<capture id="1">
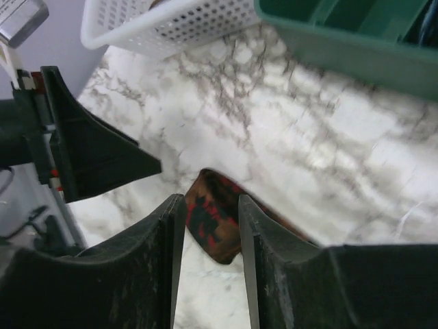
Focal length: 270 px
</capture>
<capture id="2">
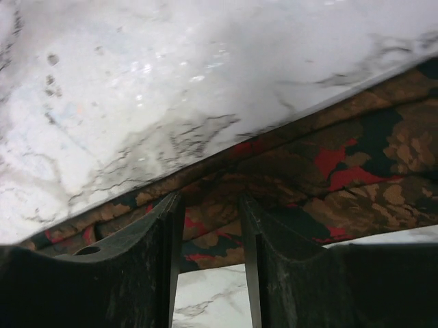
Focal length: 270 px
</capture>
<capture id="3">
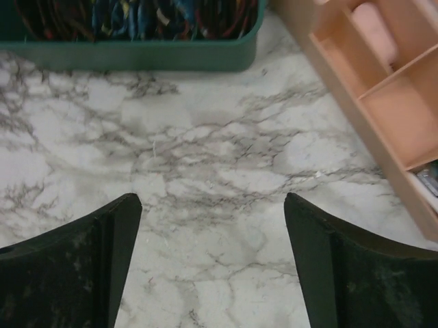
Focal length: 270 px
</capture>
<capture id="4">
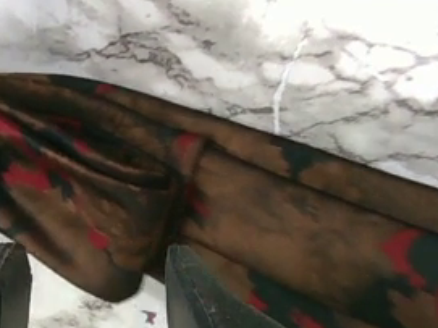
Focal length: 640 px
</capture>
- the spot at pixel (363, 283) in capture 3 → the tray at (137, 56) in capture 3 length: 28.8 cm
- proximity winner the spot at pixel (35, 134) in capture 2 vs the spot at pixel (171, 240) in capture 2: The spot at pixel (171, 240) in capture 2
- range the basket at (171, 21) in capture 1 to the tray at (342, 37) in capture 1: 18.7 cm
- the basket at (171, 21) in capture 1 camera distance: 28.8 cm
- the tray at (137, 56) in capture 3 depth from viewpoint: 28.1 cm
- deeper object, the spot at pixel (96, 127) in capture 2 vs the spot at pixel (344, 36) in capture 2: The spot at pixel (96, 127) in capture 2
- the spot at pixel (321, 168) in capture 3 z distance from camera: 29.7 cm
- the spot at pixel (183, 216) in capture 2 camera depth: 14.1 cm
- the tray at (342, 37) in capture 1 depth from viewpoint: 17.9 cm
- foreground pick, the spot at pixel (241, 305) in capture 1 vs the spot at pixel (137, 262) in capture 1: The spot at pixel (137, 262) in capture 1
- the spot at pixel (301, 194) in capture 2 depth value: 14.3 cm
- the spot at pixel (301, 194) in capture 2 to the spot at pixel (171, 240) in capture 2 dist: 7.3 cm
